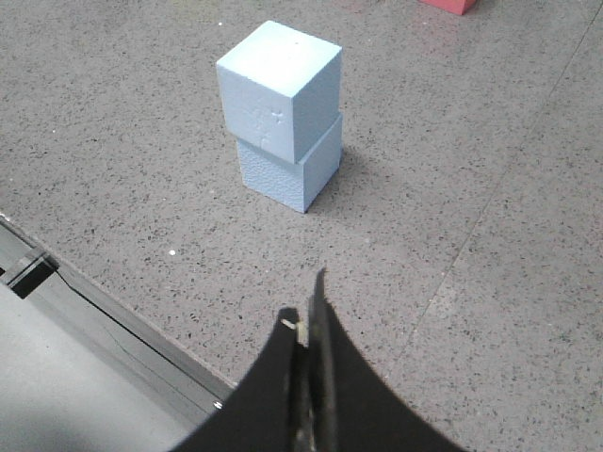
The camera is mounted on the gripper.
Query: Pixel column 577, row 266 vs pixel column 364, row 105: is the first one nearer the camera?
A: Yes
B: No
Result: A
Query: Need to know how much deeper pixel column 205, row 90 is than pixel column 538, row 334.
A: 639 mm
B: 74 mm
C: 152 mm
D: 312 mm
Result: C
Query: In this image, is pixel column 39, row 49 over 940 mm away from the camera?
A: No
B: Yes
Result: A
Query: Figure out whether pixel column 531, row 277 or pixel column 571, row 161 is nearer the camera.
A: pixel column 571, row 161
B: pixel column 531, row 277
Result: B
